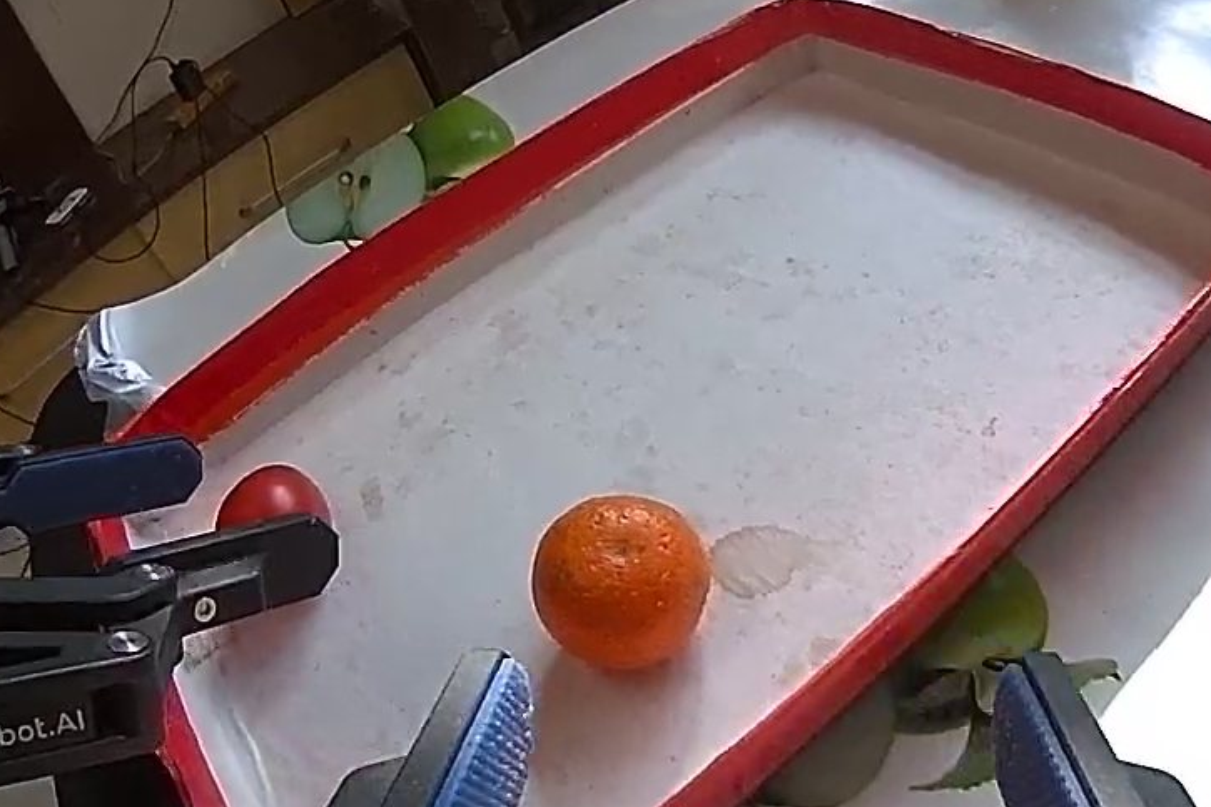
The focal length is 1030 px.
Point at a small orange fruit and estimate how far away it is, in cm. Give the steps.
Location: (622, 565)
Edges: (532, 583), (709, 583)
Apparent size = 709 - 532 = 177 px
Real size ~ 3.6 cm
Depth = focal length * real size / apparent size = 1030 * 3.6 / 177 = 20.9 cm
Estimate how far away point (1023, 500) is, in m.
0.19
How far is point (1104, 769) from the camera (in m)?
0.09
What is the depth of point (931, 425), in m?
0.24
